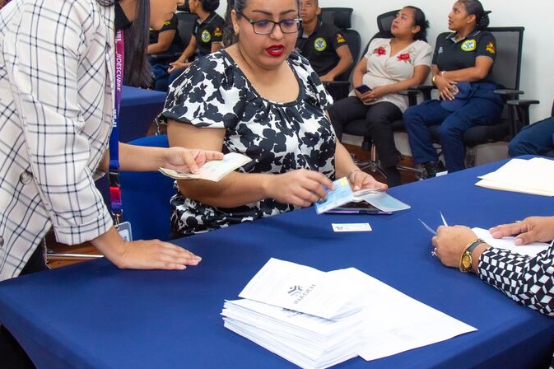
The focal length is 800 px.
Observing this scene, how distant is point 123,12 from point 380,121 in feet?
11.5

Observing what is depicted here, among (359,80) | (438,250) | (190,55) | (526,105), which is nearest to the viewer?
(438,250)

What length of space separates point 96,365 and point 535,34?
4.19 m

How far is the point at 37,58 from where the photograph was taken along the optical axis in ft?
4.37

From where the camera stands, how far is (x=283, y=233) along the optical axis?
1797 mm

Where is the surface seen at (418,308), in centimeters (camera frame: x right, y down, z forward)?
(24, 21, 136)

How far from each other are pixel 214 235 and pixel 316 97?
0.66 meters

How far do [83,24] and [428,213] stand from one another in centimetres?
96

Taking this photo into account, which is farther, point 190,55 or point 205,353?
point 190,55

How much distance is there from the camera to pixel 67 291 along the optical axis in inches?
57.4

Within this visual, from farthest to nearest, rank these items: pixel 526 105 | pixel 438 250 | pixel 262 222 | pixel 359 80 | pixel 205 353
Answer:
pixel 359 80
pixel 526 105
pixel 262 222
pixel 438 250
pixel 205 353

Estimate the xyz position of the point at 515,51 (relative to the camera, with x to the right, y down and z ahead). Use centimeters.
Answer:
(142, -79, 462)

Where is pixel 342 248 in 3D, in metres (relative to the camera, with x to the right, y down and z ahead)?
(0.14, 0.14, 1.69)

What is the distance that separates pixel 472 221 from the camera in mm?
1866

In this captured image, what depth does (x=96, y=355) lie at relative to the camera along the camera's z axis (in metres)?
1.21

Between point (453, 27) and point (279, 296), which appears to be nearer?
point (279, 296)

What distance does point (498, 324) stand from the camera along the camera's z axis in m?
1.31

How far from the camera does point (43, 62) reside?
133 cm

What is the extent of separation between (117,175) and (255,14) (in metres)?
0.60

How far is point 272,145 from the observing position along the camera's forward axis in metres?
2.07

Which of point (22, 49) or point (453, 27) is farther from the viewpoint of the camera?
point (453, 27)

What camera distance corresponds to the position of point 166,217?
89.7 inches

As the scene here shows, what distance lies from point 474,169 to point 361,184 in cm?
54
